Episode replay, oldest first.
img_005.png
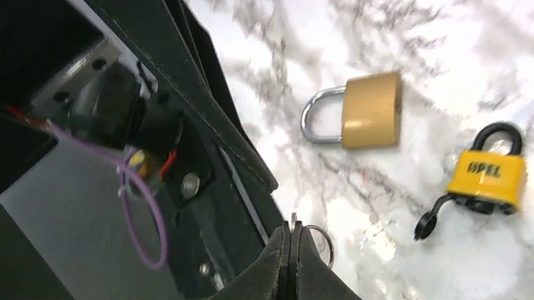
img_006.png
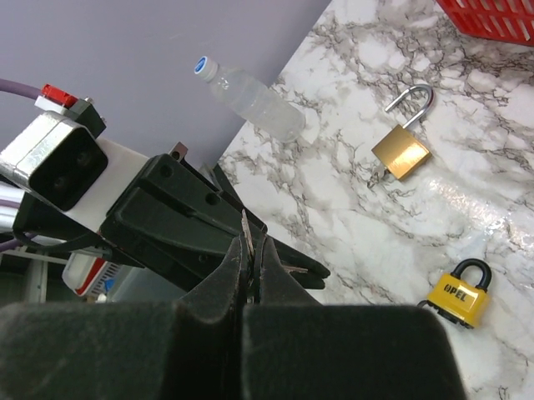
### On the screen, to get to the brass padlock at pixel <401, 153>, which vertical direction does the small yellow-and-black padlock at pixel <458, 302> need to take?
up

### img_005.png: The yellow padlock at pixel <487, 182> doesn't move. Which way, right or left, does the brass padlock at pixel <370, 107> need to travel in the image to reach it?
right

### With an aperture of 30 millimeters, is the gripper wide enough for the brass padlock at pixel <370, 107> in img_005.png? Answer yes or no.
No.

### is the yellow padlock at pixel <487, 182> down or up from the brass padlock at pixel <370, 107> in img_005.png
down

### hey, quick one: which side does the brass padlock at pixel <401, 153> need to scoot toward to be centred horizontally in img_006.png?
left

